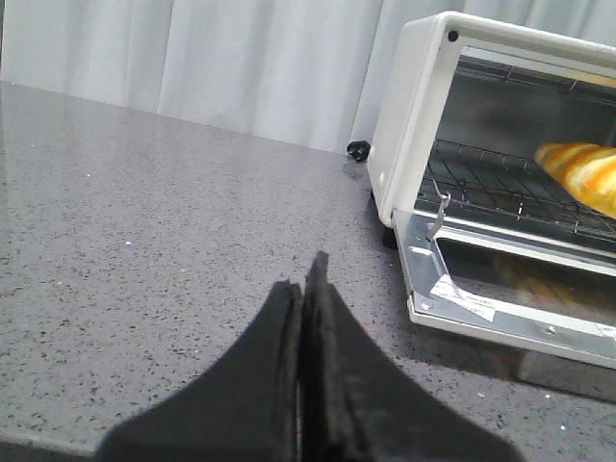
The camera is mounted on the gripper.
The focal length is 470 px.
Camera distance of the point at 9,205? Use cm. Depth: 36.9 centimetres.
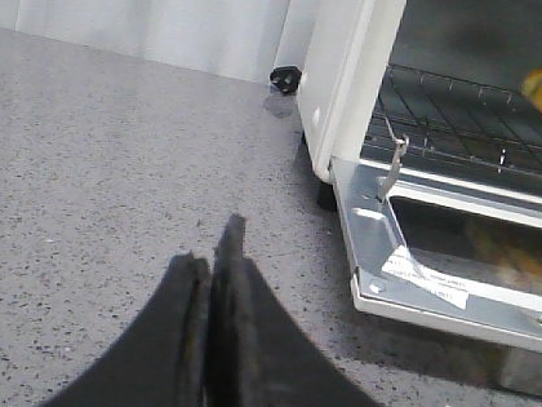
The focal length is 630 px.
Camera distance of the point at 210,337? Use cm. Depth: 11.5 centimetres.
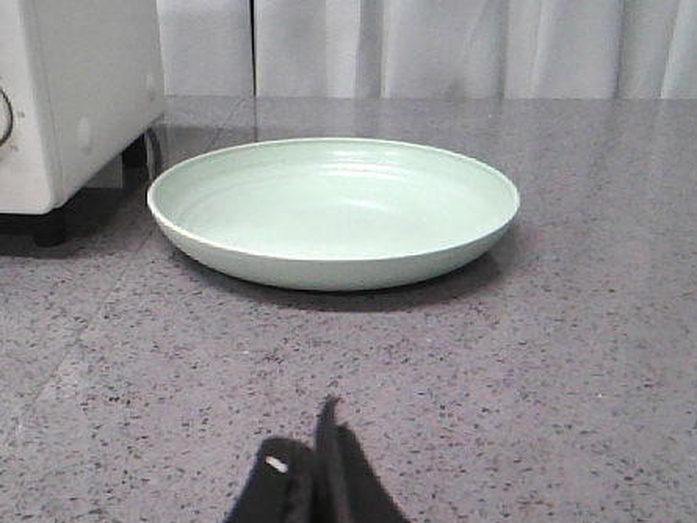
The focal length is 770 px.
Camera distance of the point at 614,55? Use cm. Depth: 73.0 centimetres.
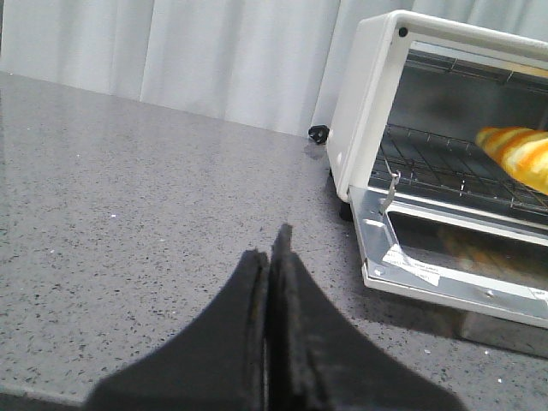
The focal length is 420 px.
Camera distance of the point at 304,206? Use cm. Depth: 45.8 centimetres.
